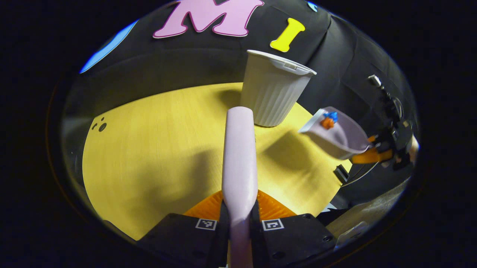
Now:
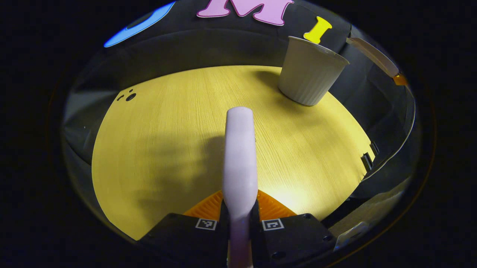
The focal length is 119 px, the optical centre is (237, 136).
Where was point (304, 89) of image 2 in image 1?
[265, 108]
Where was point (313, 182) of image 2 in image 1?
hidden
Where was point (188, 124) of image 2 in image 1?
[150, 161]
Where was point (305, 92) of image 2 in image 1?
[267, 111]
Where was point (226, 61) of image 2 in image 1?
[188, 82]
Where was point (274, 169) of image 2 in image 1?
hidden
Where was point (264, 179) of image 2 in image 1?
hidden
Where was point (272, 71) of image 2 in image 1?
[236, 87]
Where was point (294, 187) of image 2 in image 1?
hidden
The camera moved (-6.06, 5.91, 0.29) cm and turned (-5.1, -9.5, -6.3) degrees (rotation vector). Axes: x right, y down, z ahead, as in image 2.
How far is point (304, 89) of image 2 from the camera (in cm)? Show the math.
Same point in image 1: (265, 108)
Lens distortion: too large to triangulate
Estimated depth: about 30.4 cm
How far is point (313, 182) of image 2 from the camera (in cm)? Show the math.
Same point in image 1: hidden, so can't triangulate
Estimated depth: about 20.8 cm
